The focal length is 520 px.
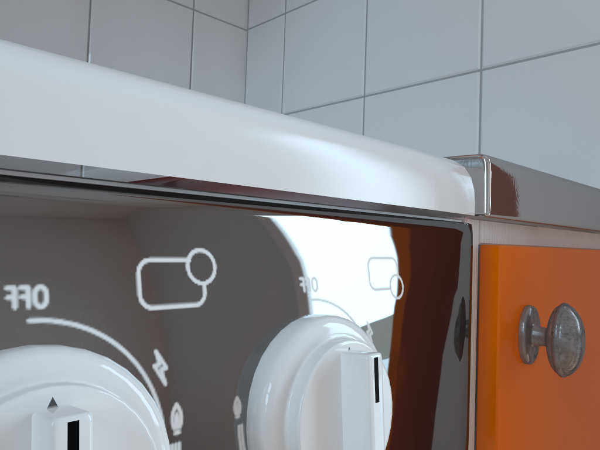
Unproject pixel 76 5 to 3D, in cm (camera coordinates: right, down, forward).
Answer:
(-32, -33, 80)

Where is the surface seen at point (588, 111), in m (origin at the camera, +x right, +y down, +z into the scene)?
(0.33, -0.12, 0.56)

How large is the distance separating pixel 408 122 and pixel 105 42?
19.3 inches

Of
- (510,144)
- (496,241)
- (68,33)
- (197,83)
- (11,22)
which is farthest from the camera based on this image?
(197,83)

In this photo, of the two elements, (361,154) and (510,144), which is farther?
(510,144)

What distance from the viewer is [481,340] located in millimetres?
284

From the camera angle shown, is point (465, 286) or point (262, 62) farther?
point (262, 62)

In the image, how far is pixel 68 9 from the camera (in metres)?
0.79

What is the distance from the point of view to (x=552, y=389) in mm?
329

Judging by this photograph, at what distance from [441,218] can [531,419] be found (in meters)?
0.14

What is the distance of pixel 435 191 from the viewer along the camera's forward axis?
24 centimetres

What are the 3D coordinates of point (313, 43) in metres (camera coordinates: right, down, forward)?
(0.05, -0.30, 0.88)

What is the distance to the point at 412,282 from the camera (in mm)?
214

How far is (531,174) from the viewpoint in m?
0.31

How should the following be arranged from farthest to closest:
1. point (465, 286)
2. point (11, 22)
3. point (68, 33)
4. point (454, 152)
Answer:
point (68, 33) → point (11, 22) → point (454, 152) → point (465, 286)

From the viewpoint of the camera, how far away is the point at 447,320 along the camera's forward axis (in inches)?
9.2

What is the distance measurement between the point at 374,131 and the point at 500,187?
51 cm

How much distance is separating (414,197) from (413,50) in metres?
0.57

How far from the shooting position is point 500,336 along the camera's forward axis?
0.28 meters

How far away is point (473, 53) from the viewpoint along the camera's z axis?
67 cm

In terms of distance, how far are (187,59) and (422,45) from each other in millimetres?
422

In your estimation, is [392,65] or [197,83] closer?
[392,65]

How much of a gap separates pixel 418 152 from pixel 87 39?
0.72m
